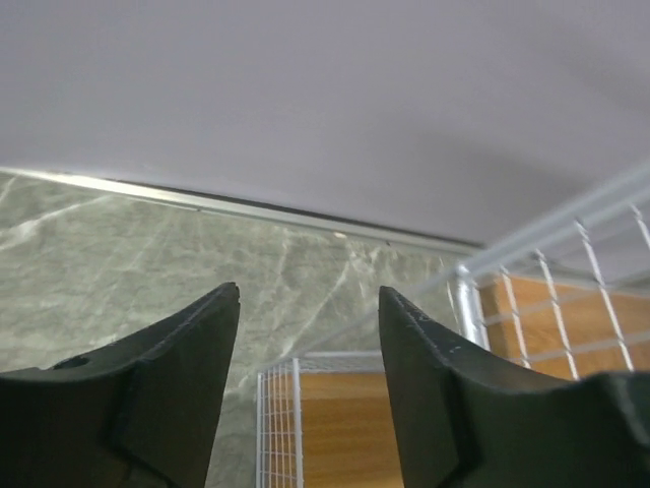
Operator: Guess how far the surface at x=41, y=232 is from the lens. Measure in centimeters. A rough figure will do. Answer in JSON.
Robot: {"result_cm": 30}
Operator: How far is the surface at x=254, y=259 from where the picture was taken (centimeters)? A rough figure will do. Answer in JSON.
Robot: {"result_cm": 37}
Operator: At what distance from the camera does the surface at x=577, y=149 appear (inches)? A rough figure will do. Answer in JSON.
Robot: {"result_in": 13}
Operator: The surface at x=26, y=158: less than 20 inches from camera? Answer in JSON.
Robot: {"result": true}
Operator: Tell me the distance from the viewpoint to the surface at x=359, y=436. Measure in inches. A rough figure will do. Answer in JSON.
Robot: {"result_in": 13}
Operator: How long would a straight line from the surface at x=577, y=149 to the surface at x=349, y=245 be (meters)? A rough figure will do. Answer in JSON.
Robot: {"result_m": 0.22}
